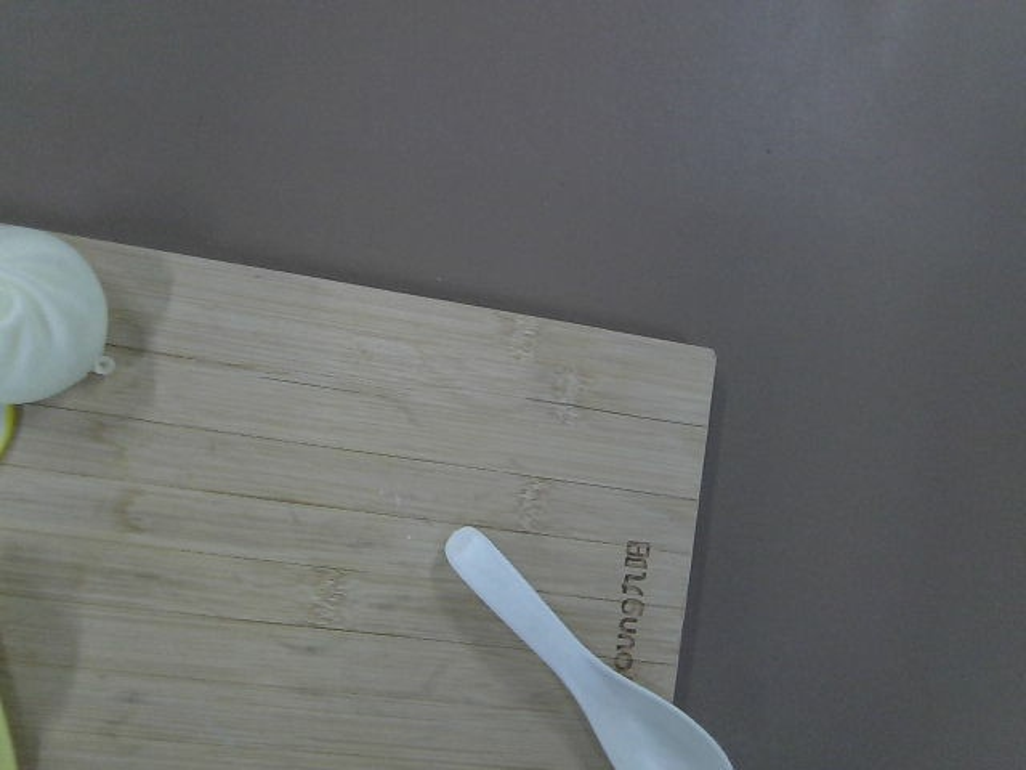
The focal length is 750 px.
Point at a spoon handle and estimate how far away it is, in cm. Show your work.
Pixel: (478, 562)
Endpoints: (451, 535), (583, 669)
Size in pixels = sqrt((583 - 451)^2 + (669 - 535)^2) = 188 px
True size: about 7.1 cm
Depth = focal length * true size / size in pixels = 750 * 7.1 / 188 = 28.3 cm
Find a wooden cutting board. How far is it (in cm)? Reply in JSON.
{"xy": [233, 594], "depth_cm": 27.9}
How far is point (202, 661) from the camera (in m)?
0.28
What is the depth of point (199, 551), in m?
0.28
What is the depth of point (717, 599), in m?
0.32
